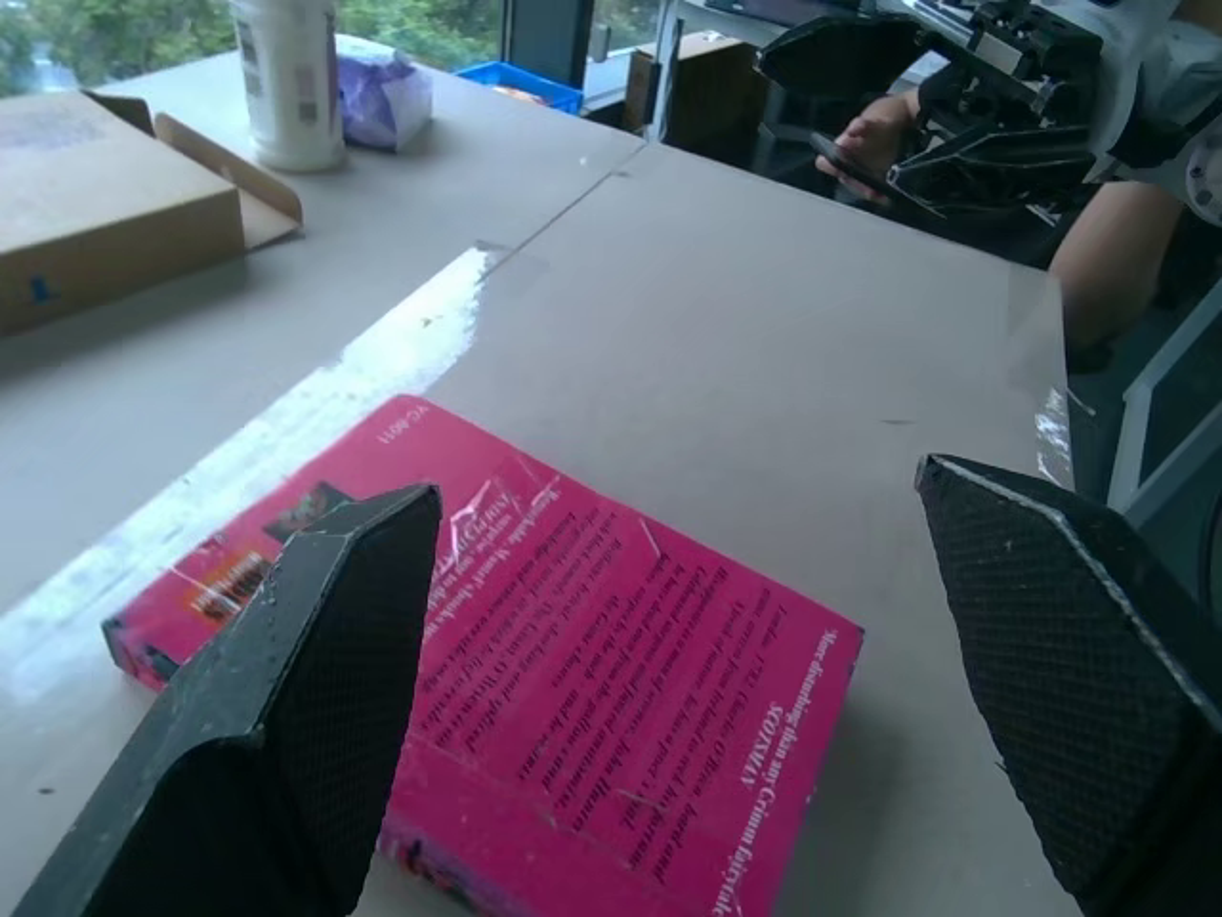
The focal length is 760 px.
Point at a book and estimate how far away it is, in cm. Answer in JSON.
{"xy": [631, 698], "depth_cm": 21.2}
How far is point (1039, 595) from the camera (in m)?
0.07
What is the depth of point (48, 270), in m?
0.37
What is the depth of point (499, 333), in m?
0.44
